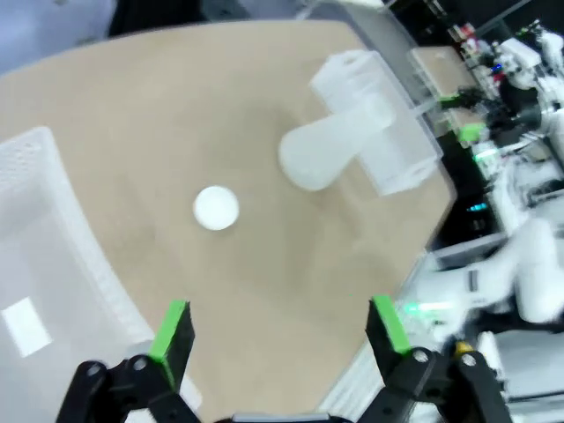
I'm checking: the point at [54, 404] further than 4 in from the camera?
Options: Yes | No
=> Yes
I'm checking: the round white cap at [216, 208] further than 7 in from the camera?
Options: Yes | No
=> Yes
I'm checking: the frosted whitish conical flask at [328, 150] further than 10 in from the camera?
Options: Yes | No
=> Yes
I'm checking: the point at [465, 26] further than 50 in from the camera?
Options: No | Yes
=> Yes
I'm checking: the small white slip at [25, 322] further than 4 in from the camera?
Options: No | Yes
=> Yes
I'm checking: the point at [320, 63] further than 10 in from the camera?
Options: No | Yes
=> Yes
